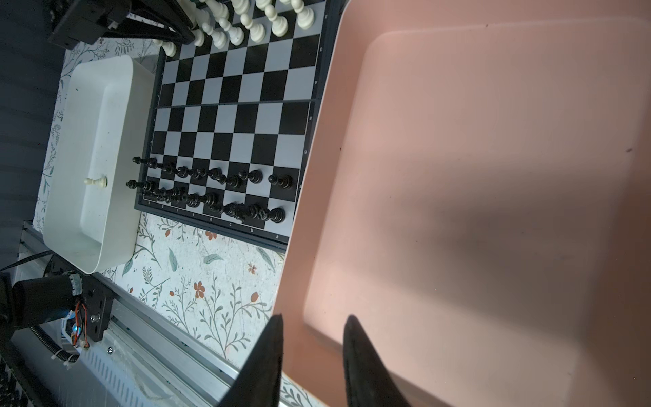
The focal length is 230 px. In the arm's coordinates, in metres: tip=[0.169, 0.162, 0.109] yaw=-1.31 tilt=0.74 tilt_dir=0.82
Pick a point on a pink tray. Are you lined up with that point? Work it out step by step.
Pink tray: pixel (471, 233)
Where the gripper would land, going straight down: (365, 282)
Gap right in the picture ≈ 0.074 m
Gap up in the picture ≈ 0.035 m
Picture right, in the arm's axes = (cos(yaw), sin(yaw)) = (cos(-1.31), sin(-1.31)) = (0.258, -0.966)
Picture up, in the arm's axes = (-sin(yaw), cos(yaw)) = (0.966, 0.258)
Move = gap right · picture right + gap up · picture up = 0.074 · (0.258, -0.966) + 0.035 · (0.966, 0.258) = (0.053, -0.062) m
Goal = tip + move = (0.169, 0.162) + (0.053, -0.062) = (0.222, 0.100) m
Length of the move = √(0.053² + (-0.062)²) = 0.082 m
Lined up (within 0.02 m)? 0.082 ≥ 0.02, so no
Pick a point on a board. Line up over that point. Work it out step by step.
Board: pixel (236, 99)
Where the gripper would land, going straight down: (365, 282)
Gap right in the picture ≈ -0.119 m
Gap up in the picture ≈ 0.162 m
Picture right, in the arm's axes = (cos(yaw), sin(yaw)) = (cos(-1.31), sin(-1.31)) = (0.258, -0.966)
Picture up, in the arm's axes = (-sin(yaw), cos(yaw)) = (0.966, 0.258)
Move = gap right · picture right + gap up · picture up = -0.119 · (0.258, -0.966) + 0.162 · (0.966, 0.258) = (0.126, 0.157) m
Goal = tip + move = (0.169, 0.162) + (0.126, 0.157) = (0.295, 0.319) m
Length of the move = √(0.126² + 0.157²) = 0.201 m
Lined up already (within 0.02 m)? 0.201 ≥ 0.02, so no
